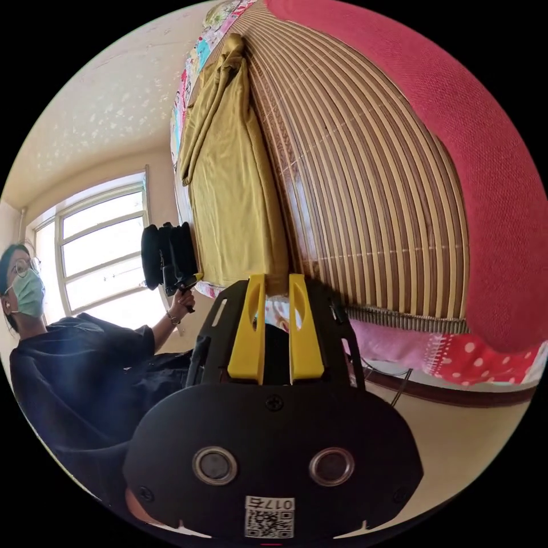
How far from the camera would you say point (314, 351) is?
Maybe 0.068 meters.
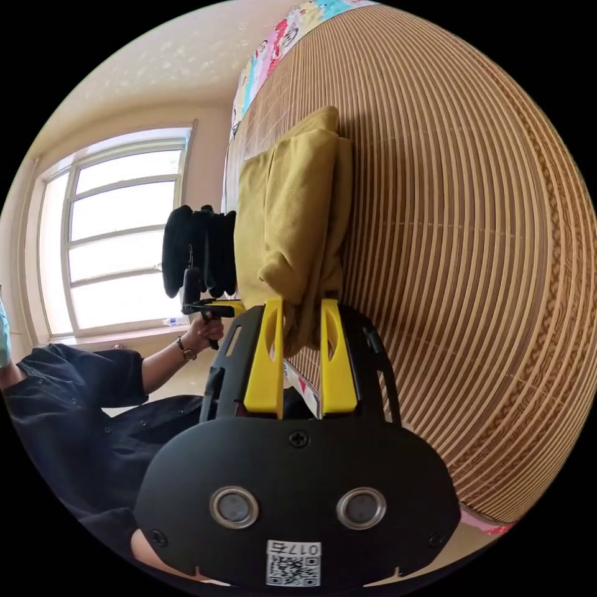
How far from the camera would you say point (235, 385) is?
Maybe 0.066 meters.
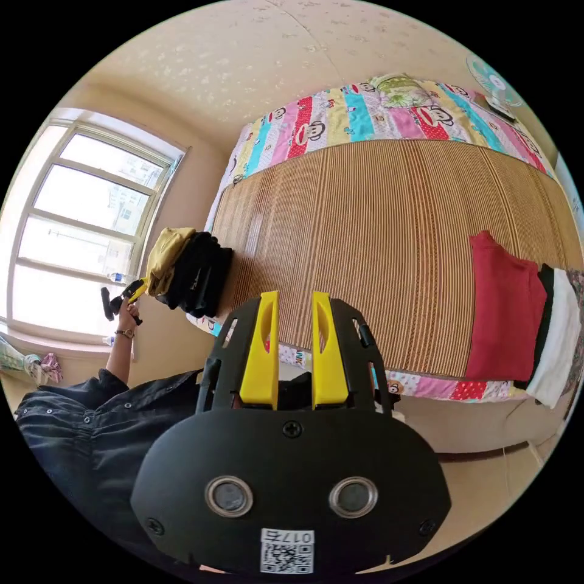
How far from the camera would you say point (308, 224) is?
Maybe 0.685 meters.
